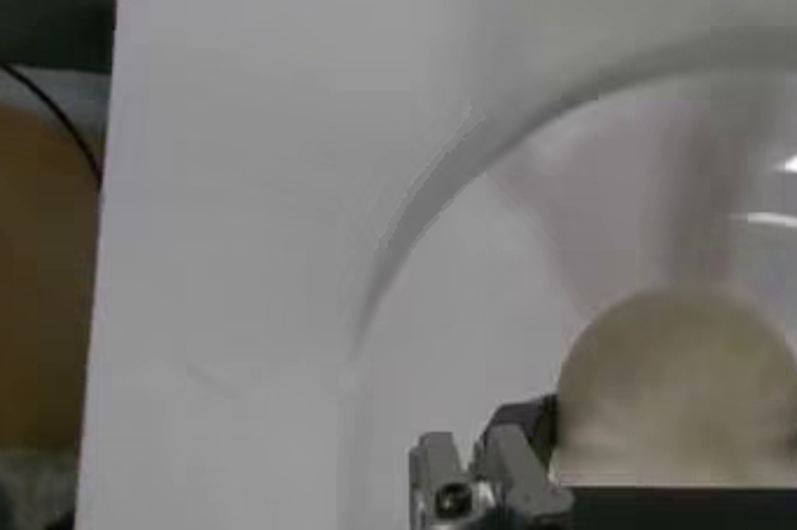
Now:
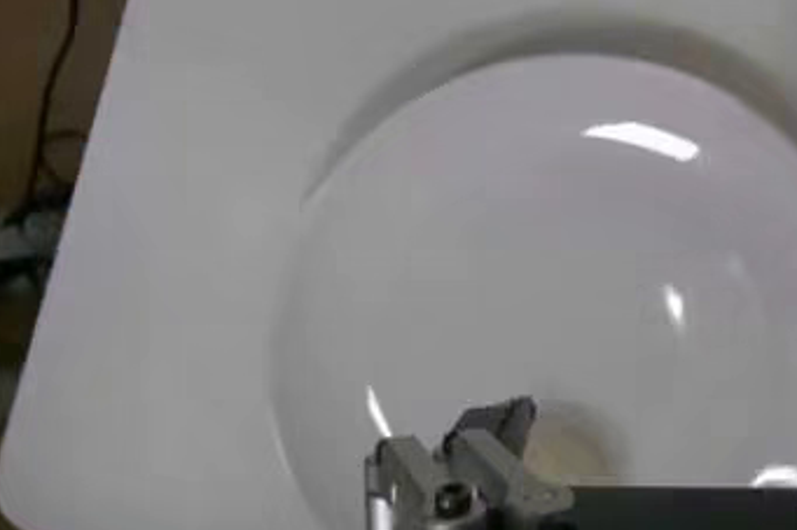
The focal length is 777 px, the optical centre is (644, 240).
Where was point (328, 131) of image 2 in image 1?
[372, 263]
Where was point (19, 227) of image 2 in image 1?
hidden
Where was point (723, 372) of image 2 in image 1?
out of view
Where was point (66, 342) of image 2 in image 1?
out of view
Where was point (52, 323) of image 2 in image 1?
out of view
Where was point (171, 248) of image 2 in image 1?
[219, 452]
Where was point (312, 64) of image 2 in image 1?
[335, 187]
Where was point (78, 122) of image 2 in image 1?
hidden
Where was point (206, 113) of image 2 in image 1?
[227, 278]
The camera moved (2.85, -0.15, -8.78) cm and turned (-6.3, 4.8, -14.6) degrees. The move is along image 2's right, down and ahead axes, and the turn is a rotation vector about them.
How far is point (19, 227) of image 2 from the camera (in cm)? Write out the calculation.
In image 1: hidden, so can't triangulate
Depth by eye ≈ 98.9 cm
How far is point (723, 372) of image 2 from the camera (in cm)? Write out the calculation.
In image 1: out of view, so can't triangulate
Depth by eye ≈ 42.2 cm
